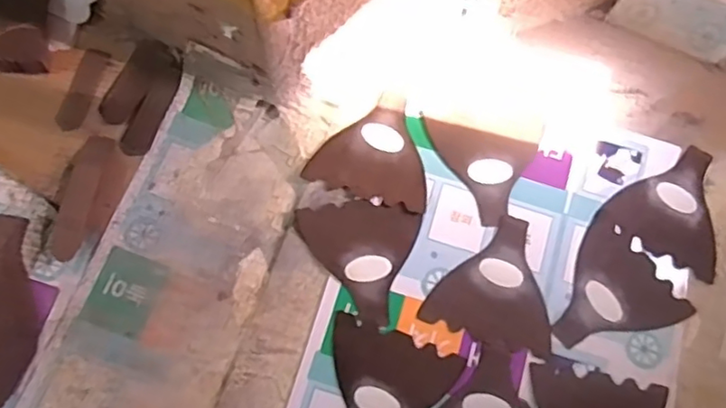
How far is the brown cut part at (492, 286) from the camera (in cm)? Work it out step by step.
Edge pixels: (506, 215), (507, 351)
True size: about 14.8 cm
Size in pixels = sqrt((507 - 506)^2 + (351 - 215)^2) = 136 px
Focal length: about 600 px
Distance = focal length * true size / size in pixels = 600 * 14.8 / 136 = 65.3 cm
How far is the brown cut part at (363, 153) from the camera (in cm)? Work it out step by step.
Edge pixels: (300, 174), (425, 174)
True size: about 14.3 cm
Size in pixels = 425 - 300 = 125 px
Distance = focal length * true size / size in pixels = 600 * 14.3 / 125 = 68.6 cm
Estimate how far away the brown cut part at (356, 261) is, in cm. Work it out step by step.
Edge pixels: (293, 223), (421, 223)
True size: about 14.0 cm
Size in pixels = 421 - 293 = 128 px
Distance = focal length * true size / size in pixels = 600 * 14.0 / 128 = 65.6 cm
